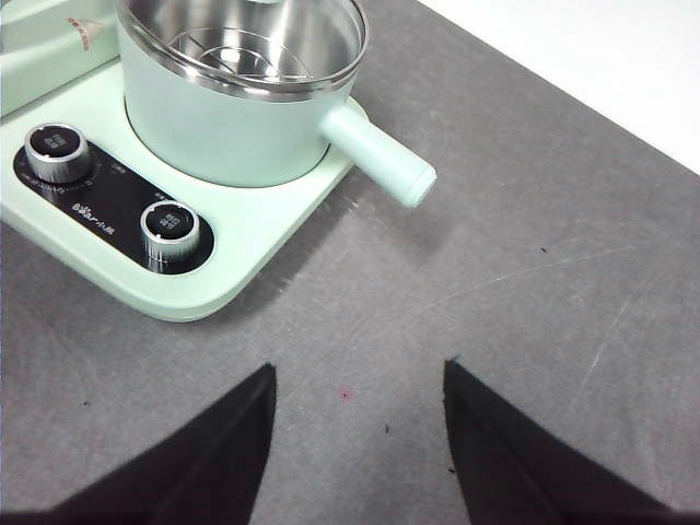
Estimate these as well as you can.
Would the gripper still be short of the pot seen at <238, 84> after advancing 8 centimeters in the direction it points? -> Yes
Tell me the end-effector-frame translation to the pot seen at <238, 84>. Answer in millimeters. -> Left: 67 millimeters; up: 64 millimeters; forward: 188 millimeters
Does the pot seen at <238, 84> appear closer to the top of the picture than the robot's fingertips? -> Yes
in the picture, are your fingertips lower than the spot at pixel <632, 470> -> No
